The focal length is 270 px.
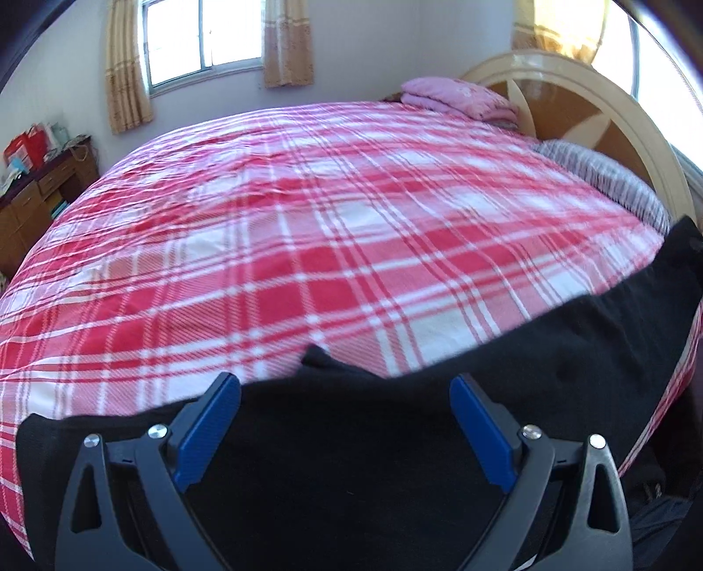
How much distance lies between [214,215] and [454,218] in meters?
0.269

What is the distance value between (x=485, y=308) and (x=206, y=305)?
8.24 inches

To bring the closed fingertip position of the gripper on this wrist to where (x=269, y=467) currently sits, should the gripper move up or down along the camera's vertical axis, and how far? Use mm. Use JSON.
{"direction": "down", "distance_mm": 44}

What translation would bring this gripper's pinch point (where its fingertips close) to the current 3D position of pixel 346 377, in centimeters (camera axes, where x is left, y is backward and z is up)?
(-0.2, 0.0, -0.4)

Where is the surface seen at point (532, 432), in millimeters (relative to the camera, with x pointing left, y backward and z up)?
(-60, -61, -42)

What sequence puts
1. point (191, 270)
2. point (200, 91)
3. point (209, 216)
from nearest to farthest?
point (191, 270) → point (209, 216) → point (200, 91)

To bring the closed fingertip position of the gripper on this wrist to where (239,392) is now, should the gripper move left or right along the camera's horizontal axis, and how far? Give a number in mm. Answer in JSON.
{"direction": "left", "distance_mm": 46}

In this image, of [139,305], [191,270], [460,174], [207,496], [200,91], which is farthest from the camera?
[200,91]

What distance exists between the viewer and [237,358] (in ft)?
0.505

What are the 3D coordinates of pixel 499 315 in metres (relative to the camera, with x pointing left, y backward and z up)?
(-0.121, -0.183, -0.012)

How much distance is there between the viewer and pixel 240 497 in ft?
0.309

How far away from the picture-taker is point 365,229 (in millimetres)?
251

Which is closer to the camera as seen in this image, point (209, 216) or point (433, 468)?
point (433, 468)

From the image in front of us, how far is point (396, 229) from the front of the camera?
9.93 inches

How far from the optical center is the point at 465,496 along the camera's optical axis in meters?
0.099

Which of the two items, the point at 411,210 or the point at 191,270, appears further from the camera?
the point at 411,210

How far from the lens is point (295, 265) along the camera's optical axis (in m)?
0.211

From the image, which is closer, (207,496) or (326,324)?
(207,496)

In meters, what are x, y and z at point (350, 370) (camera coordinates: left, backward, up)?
(-0.004, -0.138, -0.038)

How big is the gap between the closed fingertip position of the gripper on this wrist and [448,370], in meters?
0.062

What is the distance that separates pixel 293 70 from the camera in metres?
1.382

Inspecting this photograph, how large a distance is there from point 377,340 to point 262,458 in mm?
98

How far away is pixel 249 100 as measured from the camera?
1.545 m

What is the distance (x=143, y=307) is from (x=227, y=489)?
159 millimetres

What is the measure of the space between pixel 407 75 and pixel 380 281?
2457 millimetres

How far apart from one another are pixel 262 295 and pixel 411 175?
290 millimetres

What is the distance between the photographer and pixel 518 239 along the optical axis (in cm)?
24.7
